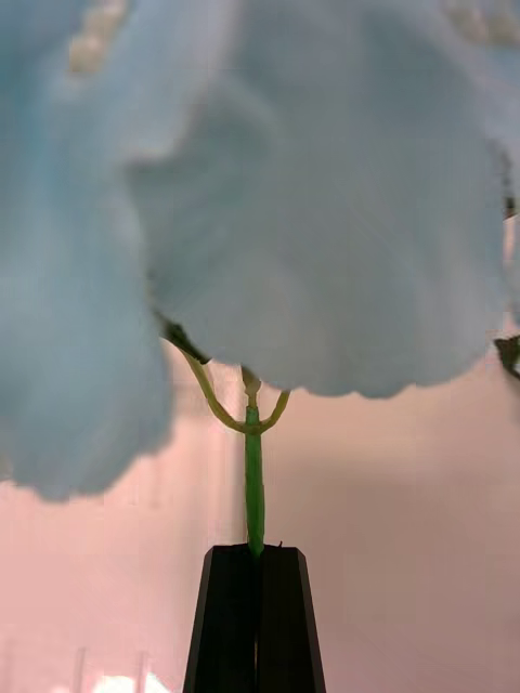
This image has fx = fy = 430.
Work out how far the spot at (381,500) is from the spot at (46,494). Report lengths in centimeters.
28.0 cm
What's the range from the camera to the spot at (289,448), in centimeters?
35.9 cm
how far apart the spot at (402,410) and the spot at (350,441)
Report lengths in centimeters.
5.1 cm
